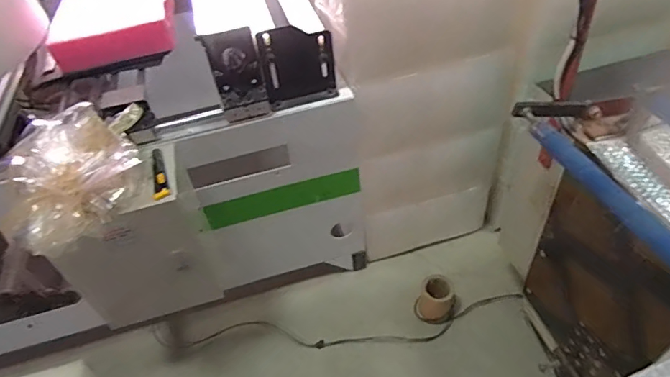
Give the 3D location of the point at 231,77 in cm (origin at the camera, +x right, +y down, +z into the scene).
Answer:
(-24.6, -26.4, 110.2)

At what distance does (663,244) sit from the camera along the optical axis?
0.66 metres

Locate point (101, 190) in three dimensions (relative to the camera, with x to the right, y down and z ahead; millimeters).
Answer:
(-464, 4, 922)

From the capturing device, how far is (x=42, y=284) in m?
1.43

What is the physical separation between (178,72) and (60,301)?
0.80 meters

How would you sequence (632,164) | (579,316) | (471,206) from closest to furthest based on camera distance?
(632,164) → (579,316) → (471,206)

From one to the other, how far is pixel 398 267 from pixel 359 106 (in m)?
0.73

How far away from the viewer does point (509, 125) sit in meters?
1.39

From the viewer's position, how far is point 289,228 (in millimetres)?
1420

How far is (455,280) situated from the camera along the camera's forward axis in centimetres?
171.3

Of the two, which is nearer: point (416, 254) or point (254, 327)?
point (254, 327)

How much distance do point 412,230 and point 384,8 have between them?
2.625 feet

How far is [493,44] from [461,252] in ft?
2.65

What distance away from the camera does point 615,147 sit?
2.878ft

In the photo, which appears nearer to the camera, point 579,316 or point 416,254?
point 579,316

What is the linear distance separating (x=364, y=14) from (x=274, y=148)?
0.41 meters

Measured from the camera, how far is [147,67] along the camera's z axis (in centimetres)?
124.6

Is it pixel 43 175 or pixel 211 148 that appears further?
pixel 211 148

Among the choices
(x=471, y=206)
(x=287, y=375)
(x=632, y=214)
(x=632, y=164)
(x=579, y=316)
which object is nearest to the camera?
(x=632, y=214)

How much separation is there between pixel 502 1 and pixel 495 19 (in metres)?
0.04

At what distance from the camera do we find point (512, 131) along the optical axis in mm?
1398

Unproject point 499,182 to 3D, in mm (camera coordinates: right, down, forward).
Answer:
(549, -20, 1541)

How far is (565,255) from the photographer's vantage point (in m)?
1.10
